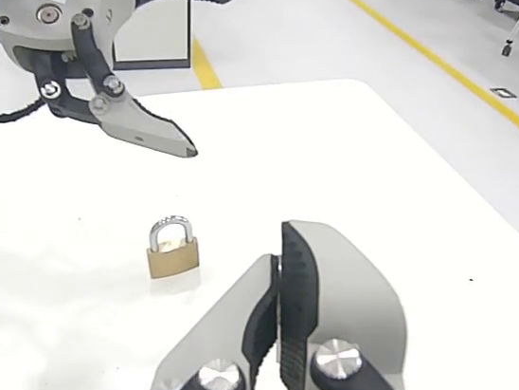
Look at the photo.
Operator: What is the distance between the camera and the lock?
Robot: Estimated at 15.5 inches.
Operator: In the real world, how wide is the lock?
Robot: The lock: about 1.7 inches.
